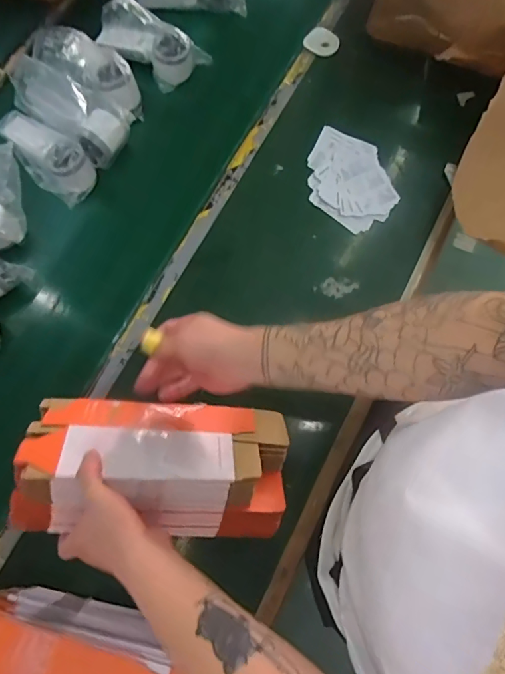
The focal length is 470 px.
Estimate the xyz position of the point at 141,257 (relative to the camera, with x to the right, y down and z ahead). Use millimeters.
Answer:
(-190, -136, 798)

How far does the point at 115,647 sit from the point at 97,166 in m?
0.622

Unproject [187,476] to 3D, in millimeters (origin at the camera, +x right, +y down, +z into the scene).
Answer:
(-66, 142, 483)

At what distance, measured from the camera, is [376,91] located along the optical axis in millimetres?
814

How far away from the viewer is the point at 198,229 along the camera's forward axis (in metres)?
0.695

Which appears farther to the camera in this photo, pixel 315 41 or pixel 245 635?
pixel 315 41

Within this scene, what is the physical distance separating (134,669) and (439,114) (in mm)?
918

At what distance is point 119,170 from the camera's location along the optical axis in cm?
74.6

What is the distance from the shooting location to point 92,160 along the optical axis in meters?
0.697

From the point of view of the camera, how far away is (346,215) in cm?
69.9

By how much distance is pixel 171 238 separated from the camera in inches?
33.06

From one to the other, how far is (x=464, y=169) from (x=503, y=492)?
20.32 inches

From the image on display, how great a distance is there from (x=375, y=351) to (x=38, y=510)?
0.384m

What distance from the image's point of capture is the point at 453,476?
291mm

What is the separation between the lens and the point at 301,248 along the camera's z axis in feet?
2.284

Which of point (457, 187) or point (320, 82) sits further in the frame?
point (320, 82)

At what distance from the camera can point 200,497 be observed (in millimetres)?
492

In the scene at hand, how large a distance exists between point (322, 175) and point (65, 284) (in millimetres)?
440

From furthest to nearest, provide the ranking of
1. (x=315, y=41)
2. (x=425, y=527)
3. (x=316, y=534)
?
(x=315, y=41), (x=316, y=534), (x=425, y=527)

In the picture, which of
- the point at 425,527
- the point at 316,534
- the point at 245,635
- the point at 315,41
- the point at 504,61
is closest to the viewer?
the point at 425,527

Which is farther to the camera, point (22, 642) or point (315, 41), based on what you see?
point (315, 41)

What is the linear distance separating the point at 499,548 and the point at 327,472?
1.343 ft

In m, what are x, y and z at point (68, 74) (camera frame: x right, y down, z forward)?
(-0.280, -0.399, 0.700)
